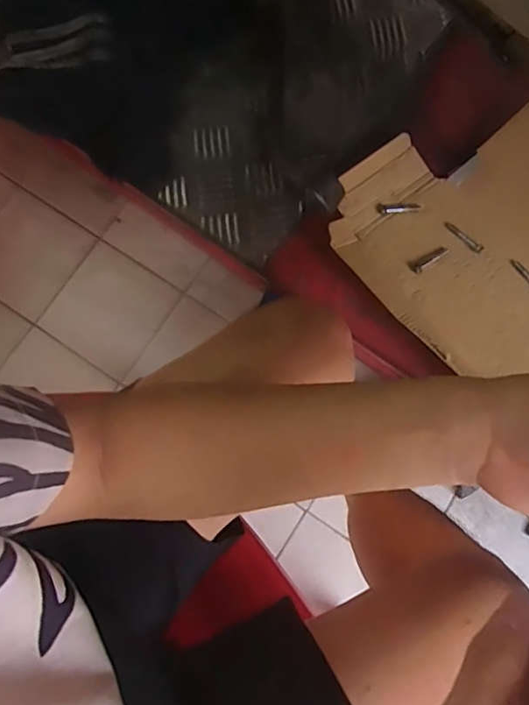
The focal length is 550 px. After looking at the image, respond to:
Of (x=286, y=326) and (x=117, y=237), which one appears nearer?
(x=286, y=326)

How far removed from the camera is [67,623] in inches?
12.89

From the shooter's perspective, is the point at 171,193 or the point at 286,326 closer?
the point at 286,326

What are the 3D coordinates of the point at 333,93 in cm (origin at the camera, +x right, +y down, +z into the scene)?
(7.2, -27.3, 55.3)

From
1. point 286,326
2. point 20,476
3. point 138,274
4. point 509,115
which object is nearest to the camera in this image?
point 20,476

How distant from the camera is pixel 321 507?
3.145 feet

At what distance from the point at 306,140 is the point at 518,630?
1.553 ft

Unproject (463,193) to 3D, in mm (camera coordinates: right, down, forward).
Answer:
(195, -156, 515)

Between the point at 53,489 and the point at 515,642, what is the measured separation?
0.234 m

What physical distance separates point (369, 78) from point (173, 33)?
20.6cm

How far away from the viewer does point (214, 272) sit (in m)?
1.001

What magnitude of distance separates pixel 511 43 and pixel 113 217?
78.4 centimetres

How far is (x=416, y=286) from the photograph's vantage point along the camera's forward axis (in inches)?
20.25

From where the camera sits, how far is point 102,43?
515 mm

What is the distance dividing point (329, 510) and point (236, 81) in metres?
0.699

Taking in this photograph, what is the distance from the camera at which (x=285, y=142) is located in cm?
54.5

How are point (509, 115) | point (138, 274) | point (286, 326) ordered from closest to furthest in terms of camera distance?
point (286, 326)
point (509, 115)
point (138, 274)

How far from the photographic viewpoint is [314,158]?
54.2cm

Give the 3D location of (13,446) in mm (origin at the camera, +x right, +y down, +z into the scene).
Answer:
(-125, 45, 284)

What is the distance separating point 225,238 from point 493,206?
0.263 metres

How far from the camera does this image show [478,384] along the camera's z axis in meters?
0.271

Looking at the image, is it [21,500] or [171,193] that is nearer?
[21,500]

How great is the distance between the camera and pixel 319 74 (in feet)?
1.822
